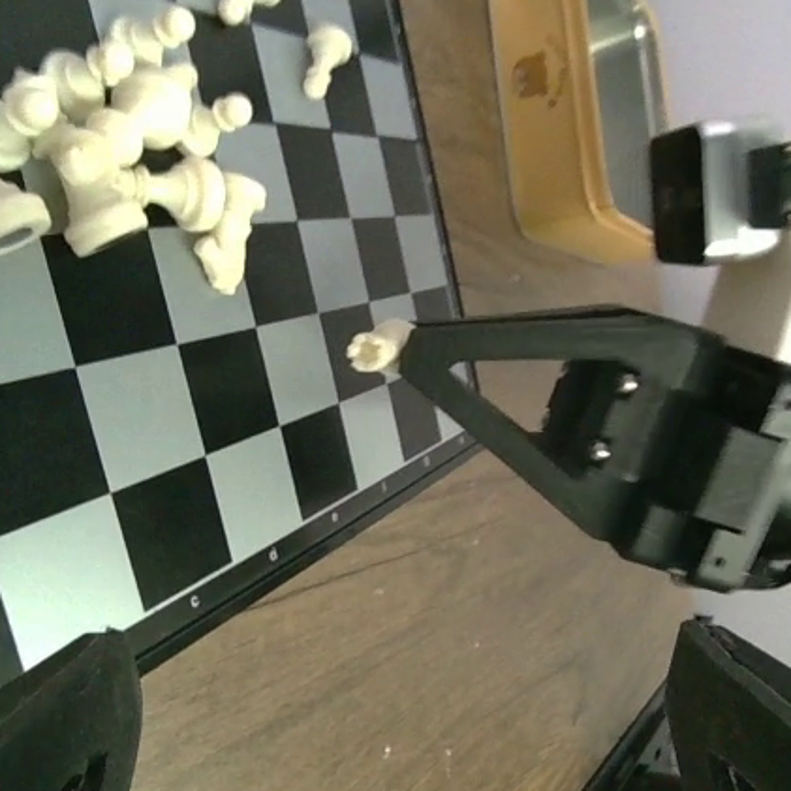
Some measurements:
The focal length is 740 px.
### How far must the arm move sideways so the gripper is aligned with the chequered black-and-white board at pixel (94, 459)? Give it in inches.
left by 2.9 in

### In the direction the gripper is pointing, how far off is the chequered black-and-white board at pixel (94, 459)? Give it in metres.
0.083 m

